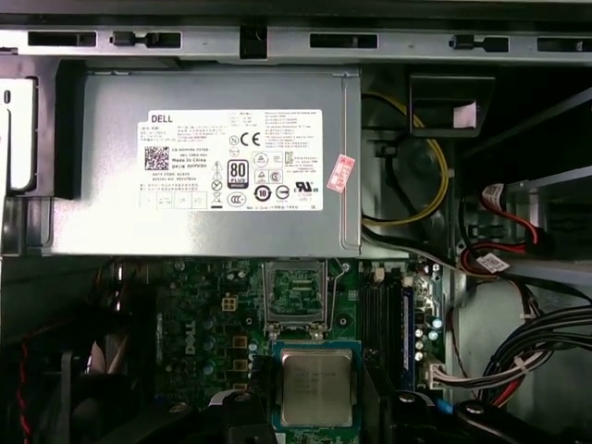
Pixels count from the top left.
Would you mind estimating how wide the grey power supply is? (in centimetres) Use a full sentence. Edge to edge, the grey power supply spans 10.5cm.
Tell me how far into the scene the grey power supply sits, measured from the camera. (in centimetres) Use a full sentence. From the viewpoint of this photo, the grey power supply is 15.2cm away.
How far back from the lens is the cpu? (in centimetres) Use a full sentence. The cpu sits 15.2cm from the camera.
